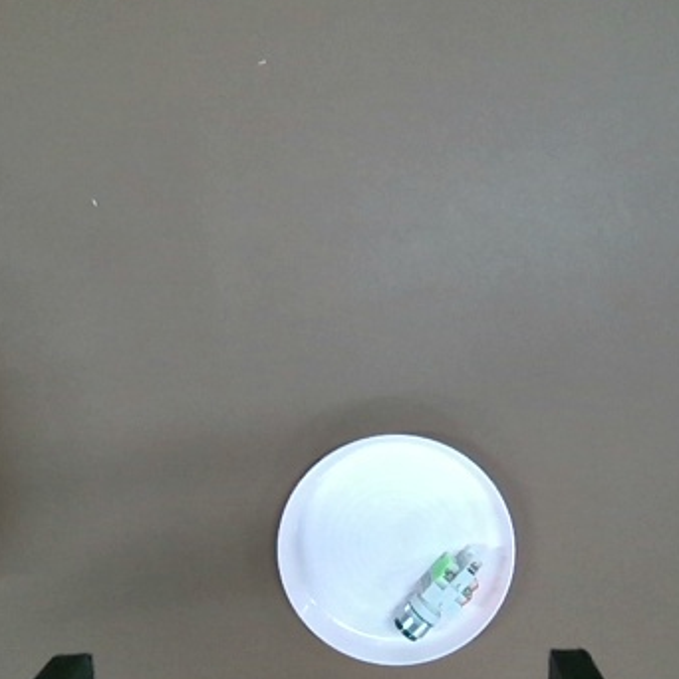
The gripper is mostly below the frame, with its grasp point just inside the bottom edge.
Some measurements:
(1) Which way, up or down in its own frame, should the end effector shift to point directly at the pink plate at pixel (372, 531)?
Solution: You'd move down.
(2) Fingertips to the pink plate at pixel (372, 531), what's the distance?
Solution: 44.3 cm, roughly.
